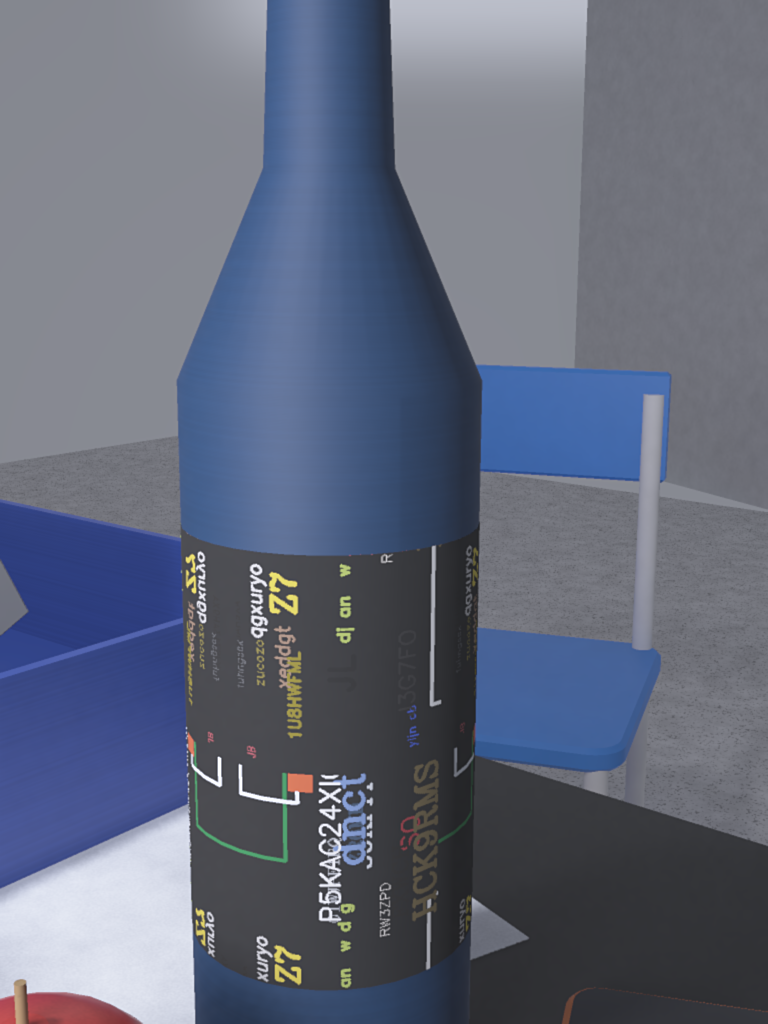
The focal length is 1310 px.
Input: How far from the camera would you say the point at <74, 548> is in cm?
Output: 68.5 cm
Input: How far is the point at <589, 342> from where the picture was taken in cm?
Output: 590.8 cm
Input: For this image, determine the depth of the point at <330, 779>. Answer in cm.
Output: 31.0 cm
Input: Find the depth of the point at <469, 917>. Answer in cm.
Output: 34.9 cm
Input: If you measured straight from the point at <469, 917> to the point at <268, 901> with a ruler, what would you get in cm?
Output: 6.0 cm
